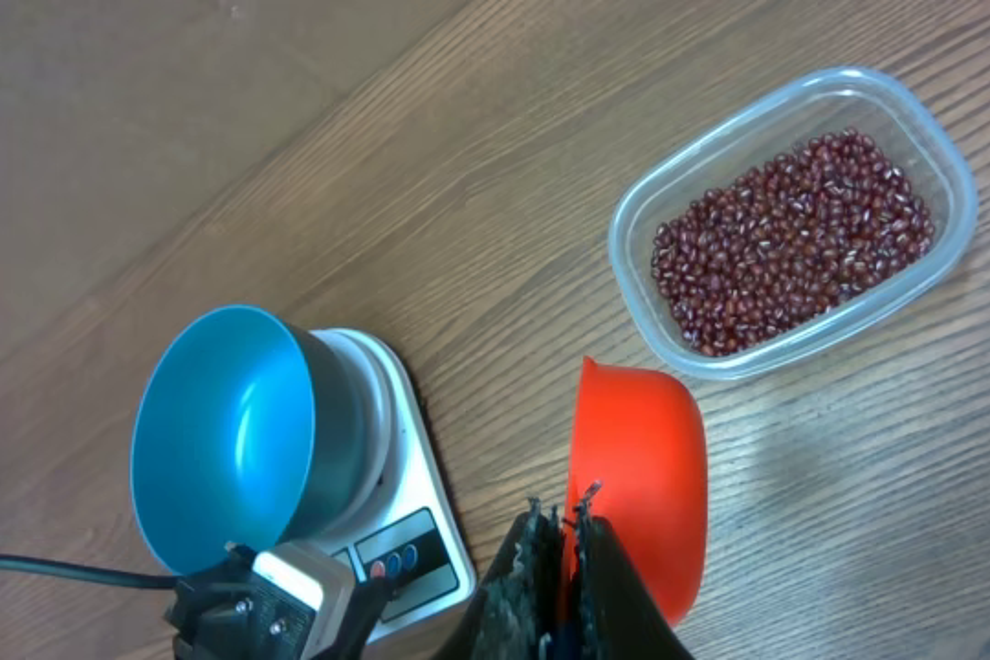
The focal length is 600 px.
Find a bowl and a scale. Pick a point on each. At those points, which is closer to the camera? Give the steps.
Bowl: pixel (846, 98), depth: about 28.5 cm
Scale: pixel (393, 538), depth: about 39.3 cm
Compare the depths: 28.5 < 39.3
Closer to the camera: bowl
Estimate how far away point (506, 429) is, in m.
0.398
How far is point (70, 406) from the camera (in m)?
0.619
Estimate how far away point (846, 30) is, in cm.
35.6
